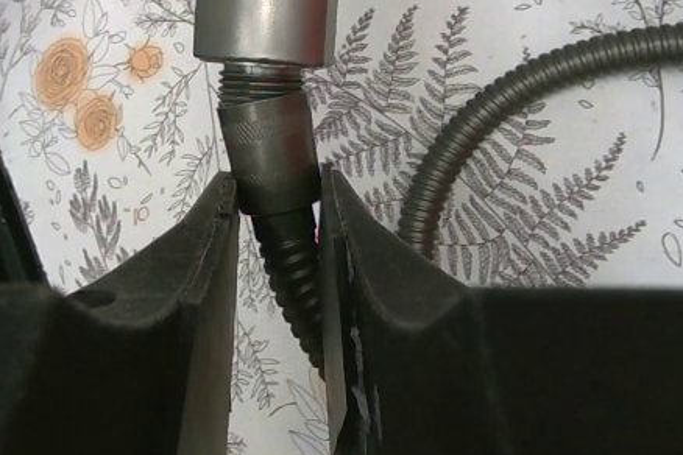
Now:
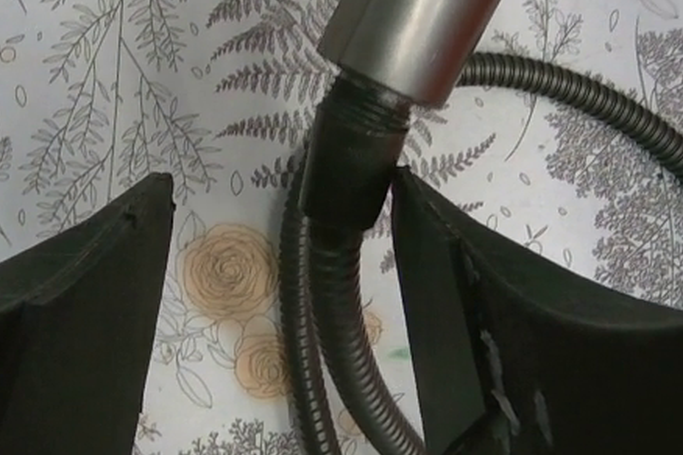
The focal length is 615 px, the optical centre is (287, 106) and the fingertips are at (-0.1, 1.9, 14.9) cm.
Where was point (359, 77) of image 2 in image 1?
[226, 61]
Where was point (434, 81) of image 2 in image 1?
[304, 37]
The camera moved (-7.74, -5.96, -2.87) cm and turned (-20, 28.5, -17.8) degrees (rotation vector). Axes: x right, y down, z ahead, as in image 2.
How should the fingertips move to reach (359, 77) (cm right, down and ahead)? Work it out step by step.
Same point in image 1: (226, 61)
Lens distortion: small
Without the rotation = (226, 61) rotated by (20, -28.5, 17.8) degrees = (-91, -288)
Parallax in x = -91 - 359 = -450 px
Pixels from centre = -91 - 287 = -378 px
Depth = (focal length * move right - pixels from centre * move ahead) / parallax = (615 * (-7.74) - (-378) * (-2.87)) / (-450) = (-4760.1 - 1084.86) / (-450) = -5844.96 / (-450) = 13.0 cm
Right of the camera = (x - centre x) * depth / focal length = (359 - 287) * 13.0 / 615 = 1.5 cm
Down from the camera = (y - centre y) * depth / focal length = (77 - 106) * 13.0 / 615 = -0.6 cm
From the fingertips = (right, down, depth) - fingertips = (1.5, -0.6, 13.0) - (-0.1, 1.9, 14.9) = (1.6, -2.5, -1.9) cm
Would closing now pinch that exact spot? no
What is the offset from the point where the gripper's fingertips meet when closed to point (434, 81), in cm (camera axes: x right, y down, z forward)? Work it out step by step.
Same point in image 1: (304, 37)
Lens distortion: small
Without the rotation = (304, 37) rotated by (20, -28.5, 17.8) degrees = (26, -268)
Parallax in x = 26 - 434 = -408 px
Pixels from centre = 26 - 287 = -261 px
Depth = (focal length * move right - pixels from centre * move ahead) / parallax = (615 * (-7.74) - (-261) * (-2.87)) / (-408) = (-4760.1 - 749.07) / (-408) = -5509.17 / (-408) = 13.5 cm
Right of the camera = (x - centre x) * depth / focal length = (434 - 287) * 13.5 / 615 = 3.2 cm
Down from the camera = (y - centre y) * depth / focal length = (81 - 106) * 13.5 / 615 = -0.5 cm
From the fingertips = (right, down, depth) - fingertips = (3.2, -0.5, 13.5) - (-0.1, 1.9, 14.9) = (3.3, -2.4, -1.4) cm
Would closing now pinch that exact spot? no
